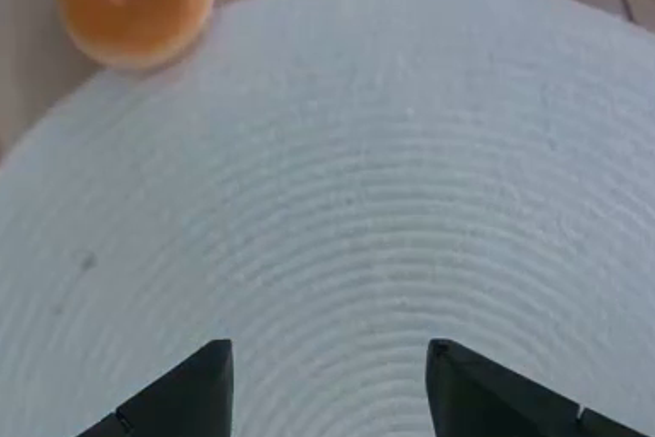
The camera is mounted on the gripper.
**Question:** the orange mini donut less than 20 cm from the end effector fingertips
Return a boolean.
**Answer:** True

